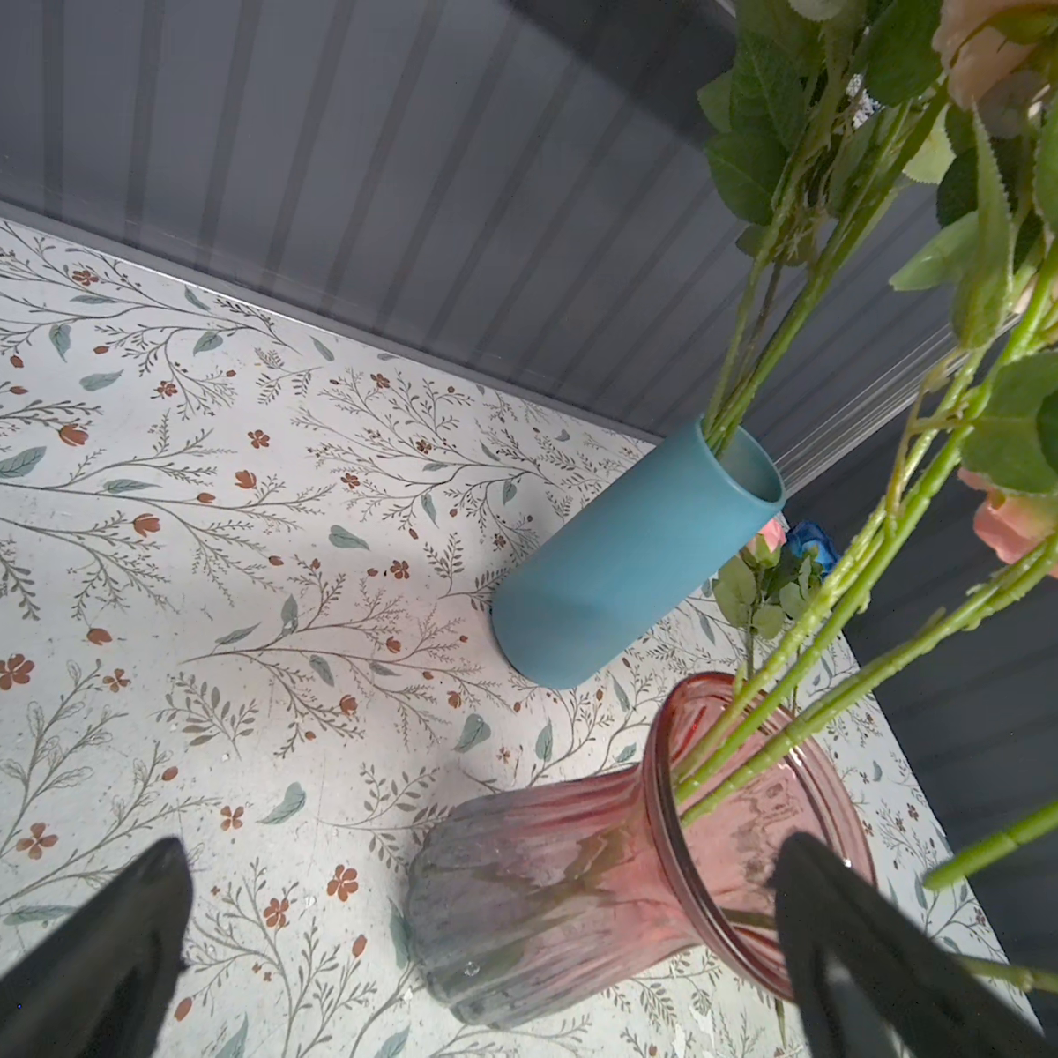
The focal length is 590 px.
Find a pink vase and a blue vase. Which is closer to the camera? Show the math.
Pink vase: pixel (566, 887), depth ≈ 24.6 cm
Blue vase: pixel (649, 541), depth ≈ 35.7 cm
Depths: 24.6 < 35.7
Closer to the camera: pink vase
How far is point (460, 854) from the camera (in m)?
0.301
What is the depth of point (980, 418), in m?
0.165
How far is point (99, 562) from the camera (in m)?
0.348
